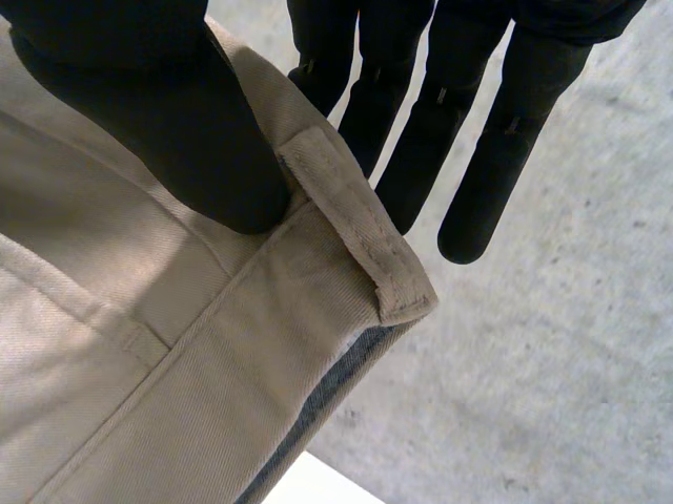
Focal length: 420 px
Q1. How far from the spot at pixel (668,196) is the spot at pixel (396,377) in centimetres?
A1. 36.8 cm

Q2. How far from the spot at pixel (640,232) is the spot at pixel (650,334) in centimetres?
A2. 11.3 cm

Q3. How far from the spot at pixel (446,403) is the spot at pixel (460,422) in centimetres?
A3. 2.7 cm

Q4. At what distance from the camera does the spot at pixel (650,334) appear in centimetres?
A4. 45.1 cm

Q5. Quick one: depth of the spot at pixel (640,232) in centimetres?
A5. 45.2 cm

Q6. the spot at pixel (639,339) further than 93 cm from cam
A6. no

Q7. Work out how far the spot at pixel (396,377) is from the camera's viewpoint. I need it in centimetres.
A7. 53.1 cm

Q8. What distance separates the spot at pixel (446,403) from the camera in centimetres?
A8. 51.4 cm

